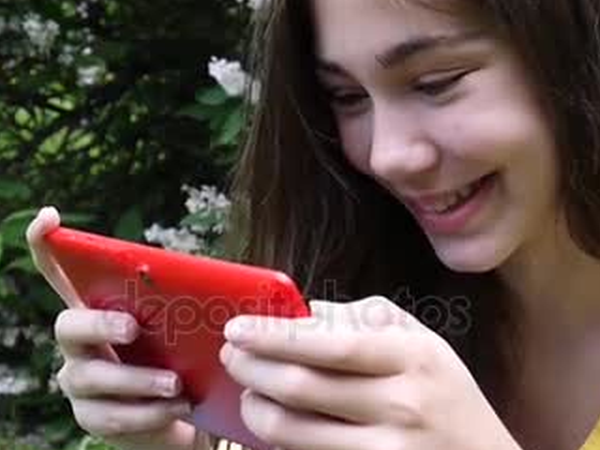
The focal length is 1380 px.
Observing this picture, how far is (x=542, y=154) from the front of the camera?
1.35 metres

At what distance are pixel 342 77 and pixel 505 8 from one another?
0.18 metres

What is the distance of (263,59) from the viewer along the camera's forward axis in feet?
4.95

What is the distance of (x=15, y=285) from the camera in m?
3.34

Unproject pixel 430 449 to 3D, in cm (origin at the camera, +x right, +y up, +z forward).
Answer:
(10, -17, 107)

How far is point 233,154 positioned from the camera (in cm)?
297

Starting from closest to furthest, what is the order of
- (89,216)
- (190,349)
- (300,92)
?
(190,349) → (300,92) → (89,216)

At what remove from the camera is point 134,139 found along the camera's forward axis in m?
3.57

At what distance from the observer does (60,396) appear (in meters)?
3.47

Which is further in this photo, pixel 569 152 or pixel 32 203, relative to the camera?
pixel 32 203

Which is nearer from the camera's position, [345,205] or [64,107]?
[345,205]

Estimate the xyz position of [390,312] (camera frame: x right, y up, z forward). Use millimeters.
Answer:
(72, -69, 1093)

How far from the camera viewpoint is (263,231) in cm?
161

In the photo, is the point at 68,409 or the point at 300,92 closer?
the point at 300,92

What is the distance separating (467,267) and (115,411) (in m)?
0.38

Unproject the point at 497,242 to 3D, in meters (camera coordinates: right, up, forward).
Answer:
(0.20, -0.02, 1.37)

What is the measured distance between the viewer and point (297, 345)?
1.03 m

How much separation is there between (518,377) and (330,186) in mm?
319

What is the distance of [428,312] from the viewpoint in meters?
1.69

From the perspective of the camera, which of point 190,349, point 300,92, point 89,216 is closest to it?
point 190,349

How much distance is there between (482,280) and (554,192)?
0.92 ft

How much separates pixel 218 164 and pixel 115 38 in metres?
0.48

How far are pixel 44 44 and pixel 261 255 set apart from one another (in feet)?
6.31
